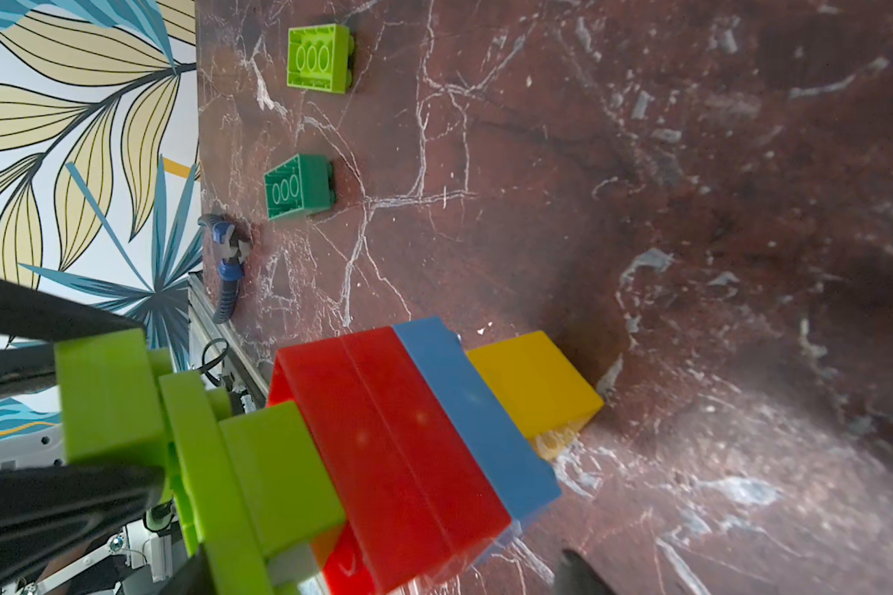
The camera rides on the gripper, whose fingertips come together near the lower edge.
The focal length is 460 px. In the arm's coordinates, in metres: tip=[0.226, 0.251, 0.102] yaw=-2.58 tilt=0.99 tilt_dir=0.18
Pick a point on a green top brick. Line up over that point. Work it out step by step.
Green top brick: at (318, 44)
Spot straight below the gripper: (385, 572)
Gap right in the image: about -0.194 m
Gap up in the image: about 0.170 m
Image right, in the arm's axes = (cos(yaw), sin(yaw)) = (cos(-2.58), sin(-2.58)) = (-0.846, -0.533)
Image up, in the arm's axes = (-sin(yaw), cos(yaw)) = (0.533, -0.846)
Move = gap right * image right + gap up * image up = -0.194 * (-0.846, -0.533) + 0.170 * (0.533, -0.846) = (0.255, -0.040) m
Target = tip + move = (0.226, 0.251) + (0.255, -0.040) = (0.481, 0.211) m
Distance to move = sqrt(0.255^2 + (-0.040)^2) = 0.258 m
Lined up before moving (within 0.02 m)? 0.258 >= 0.02, so no
